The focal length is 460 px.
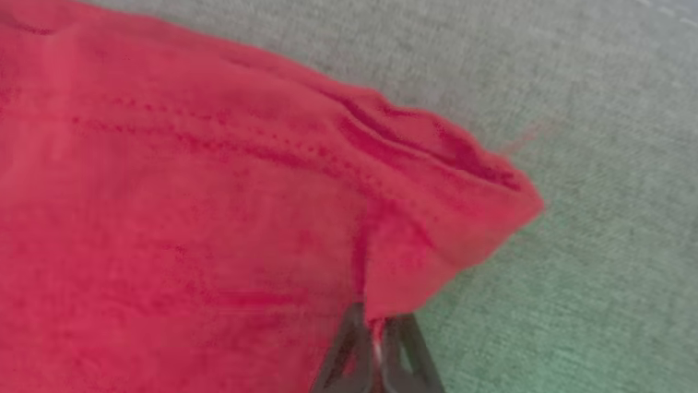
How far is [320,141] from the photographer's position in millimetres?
117

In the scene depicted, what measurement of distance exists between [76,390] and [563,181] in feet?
0.46

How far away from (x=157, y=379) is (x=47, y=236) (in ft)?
0.16

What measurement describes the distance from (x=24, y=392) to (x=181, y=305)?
0.05 metres

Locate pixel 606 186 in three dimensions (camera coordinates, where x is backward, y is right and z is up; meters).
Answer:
(-0.118, 0.068, 0.002)

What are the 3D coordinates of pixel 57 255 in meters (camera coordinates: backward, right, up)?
(-0.123, -0.079, -0.016)

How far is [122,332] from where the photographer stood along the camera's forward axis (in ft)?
0.39

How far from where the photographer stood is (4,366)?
117 mm

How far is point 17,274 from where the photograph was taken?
12.3 cm

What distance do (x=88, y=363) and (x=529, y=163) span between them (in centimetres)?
12.8

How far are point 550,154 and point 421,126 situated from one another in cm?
3.5

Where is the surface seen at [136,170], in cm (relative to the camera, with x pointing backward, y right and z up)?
(-12.0, -5.5, 0.6)

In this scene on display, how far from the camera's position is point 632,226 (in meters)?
0.12

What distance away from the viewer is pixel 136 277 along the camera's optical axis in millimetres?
120

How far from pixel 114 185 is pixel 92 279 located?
0.03m

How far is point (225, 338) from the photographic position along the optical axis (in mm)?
111

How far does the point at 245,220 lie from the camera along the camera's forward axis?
114 millimetres

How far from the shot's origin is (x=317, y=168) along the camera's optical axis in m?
0.12
